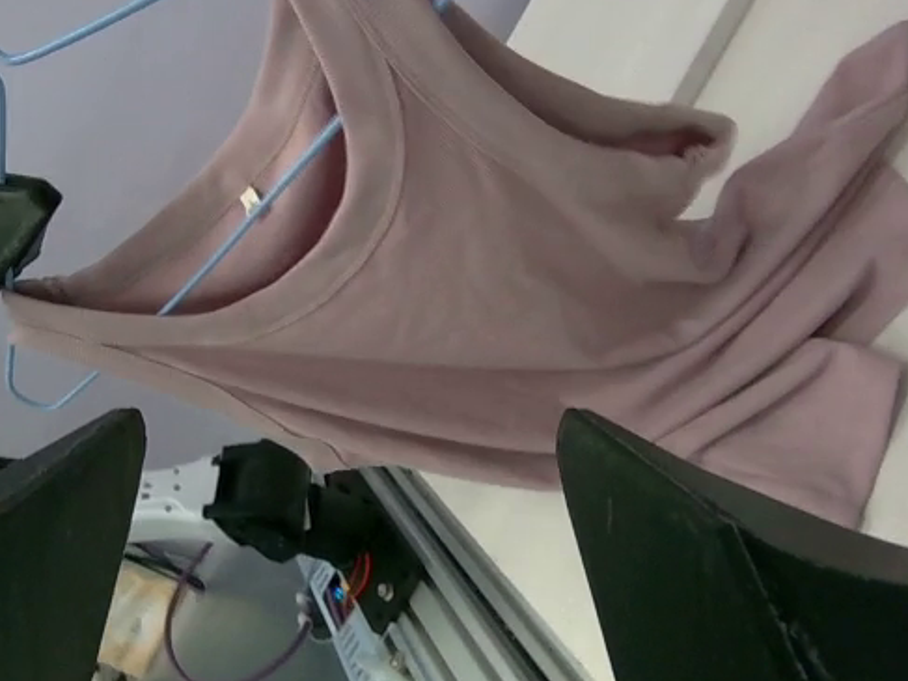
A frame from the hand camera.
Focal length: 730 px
> Distance, please: fingertips to the pink ribbed garment at x=481, y=267.
Approx. 20.7 cm.
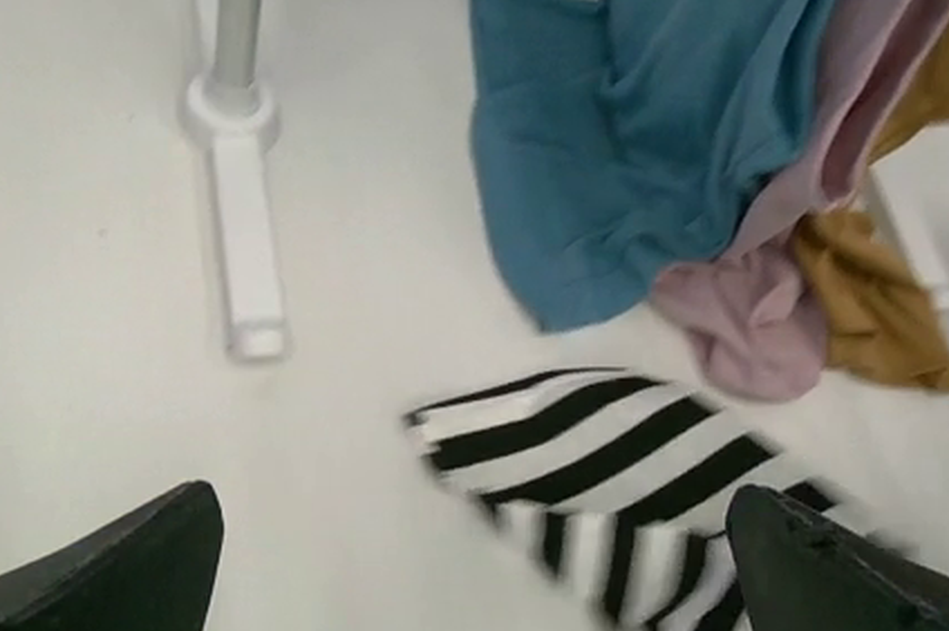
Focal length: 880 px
> Distance, please: fingertips to the striped fabric at x=607, y=471.
Approx. 37.7 cm.
